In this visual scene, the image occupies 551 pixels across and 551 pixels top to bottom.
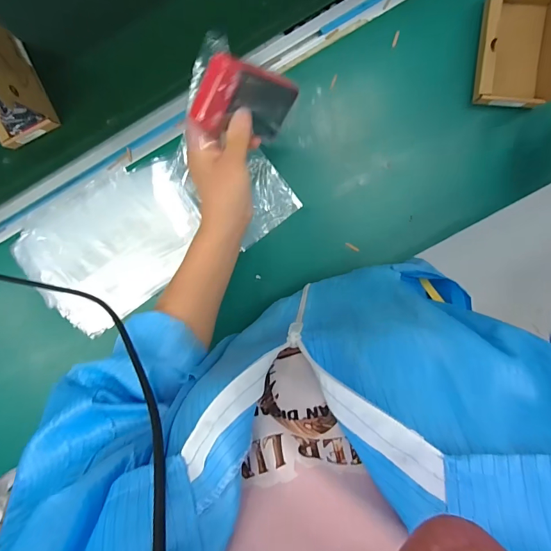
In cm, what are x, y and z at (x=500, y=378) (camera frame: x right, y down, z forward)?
(12.4, 5.6, 21.3)

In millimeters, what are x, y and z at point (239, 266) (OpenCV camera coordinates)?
(-48, -15, 512)

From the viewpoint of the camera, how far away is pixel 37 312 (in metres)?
0.85

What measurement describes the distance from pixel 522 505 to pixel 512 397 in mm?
59

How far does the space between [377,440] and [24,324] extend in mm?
899

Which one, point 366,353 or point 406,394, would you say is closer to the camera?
point 406,394

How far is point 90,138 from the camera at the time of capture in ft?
1.72

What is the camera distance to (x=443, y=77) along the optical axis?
1.540 ft

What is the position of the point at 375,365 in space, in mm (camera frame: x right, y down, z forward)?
(61, 54, 235)

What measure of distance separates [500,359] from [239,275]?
34.4 cm

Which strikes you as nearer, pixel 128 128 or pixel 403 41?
pixel 403 41

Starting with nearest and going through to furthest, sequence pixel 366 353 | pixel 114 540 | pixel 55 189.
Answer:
pixel 114 540
pixel 366 353
pixel 55 189

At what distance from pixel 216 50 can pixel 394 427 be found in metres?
0.29

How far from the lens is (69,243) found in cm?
52.0

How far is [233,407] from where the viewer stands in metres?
0.20

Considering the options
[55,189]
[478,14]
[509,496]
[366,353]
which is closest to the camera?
[509,496]

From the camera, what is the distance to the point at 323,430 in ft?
0.70

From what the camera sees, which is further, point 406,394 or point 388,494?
point 406,394

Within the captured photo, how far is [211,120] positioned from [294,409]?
0.24m

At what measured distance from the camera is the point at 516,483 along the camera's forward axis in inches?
6.37

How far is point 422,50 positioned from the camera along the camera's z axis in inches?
18.31

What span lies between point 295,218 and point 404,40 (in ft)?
0.89

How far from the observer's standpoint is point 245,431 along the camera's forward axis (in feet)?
0.66
